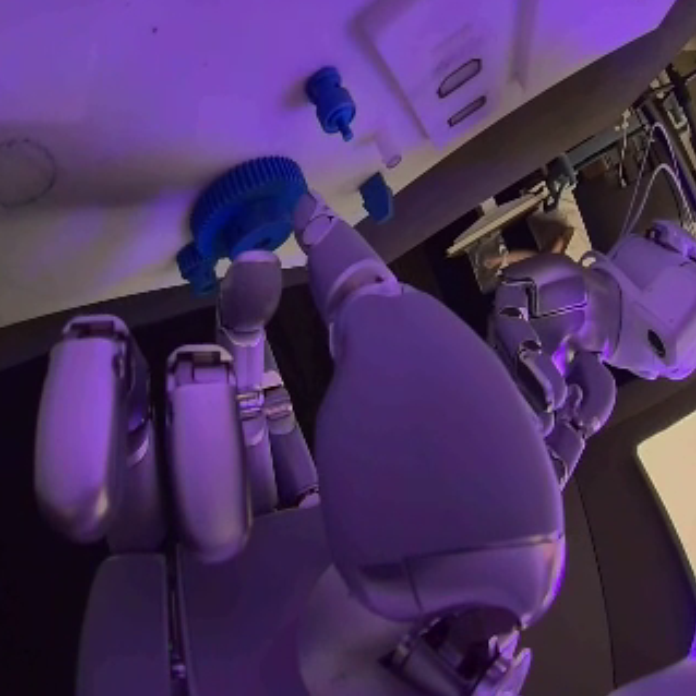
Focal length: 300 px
* **distance camera to the spot at pixel (92,201):** 2.8 inches
* **the spot at pixel (382,86) distance from viewpoint:** 4.1 inches
* **est. distance the spot at pixel (310,5) to the spot at pixel (92,201):** 3.3 inches
